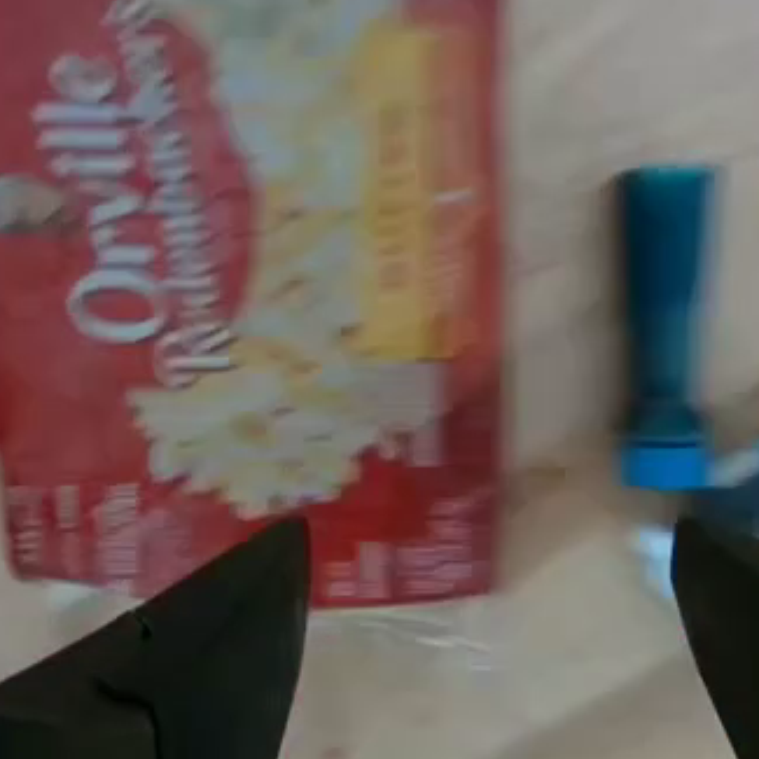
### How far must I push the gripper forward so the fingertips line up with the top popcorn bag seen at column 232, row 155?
Something like 0.06 m.

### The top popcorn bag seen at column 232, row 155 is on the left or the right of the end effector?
Looks like left.

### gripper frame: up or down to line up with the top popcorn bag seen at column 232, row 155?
Shift up.

